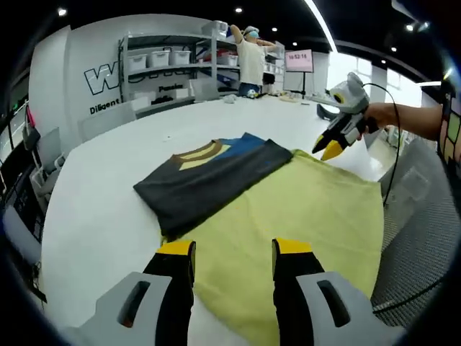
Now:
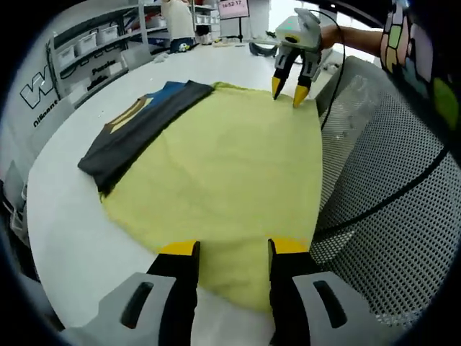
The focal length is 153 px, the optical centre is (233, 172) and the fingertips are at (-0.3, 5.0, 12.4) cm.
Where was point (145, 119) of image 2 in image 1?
[224, 170]
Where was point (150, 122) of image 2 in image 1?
[230, 177]
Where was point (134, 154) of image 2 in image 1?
[212, 209]
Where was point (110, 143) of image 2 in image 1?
[181, 182]
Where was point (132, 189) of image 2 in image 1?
[207, 246]
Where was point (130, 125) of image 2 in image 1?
[206, 171]
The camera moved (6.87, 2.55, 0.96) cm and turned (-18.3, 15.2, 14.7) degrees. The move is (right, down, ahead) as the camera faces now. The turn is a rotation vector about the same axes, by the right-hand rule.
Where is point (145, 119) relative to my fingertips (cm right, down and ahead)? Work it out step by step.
Same point in image 1: (224, 170)
Lens distortion: too large to triangulate
Depth by eye: about 24.2 cm
Right of the camera: about -16.8 cm
Down from the camera: about -10.2 cm
From the fingertips = (right, down, depth) - fingertips = (-16.8, -10.2, 24.2) - (-0.3, 5.0, 12.4) = (-16.5, -15.2, 11.8) cm
Between the fingers? no
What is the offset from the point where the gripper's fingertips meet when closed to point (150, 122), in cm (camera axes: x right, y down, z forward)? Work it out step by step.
Same point in image 1: (230, 177)
Lens distortion: too large to triangulate
Depth by eye: about 23.6 cm
Right of the camera: about -15.1 cm
Down from the camera: about -9.0 cm
From the fingertips = (right, down, depth) - fingertips = (-15.1, -9.0, 23.6) - (-0.3, 5.0, 12.4) = (-14.8, -14.0, 11.2) cm
Between the fingers? no
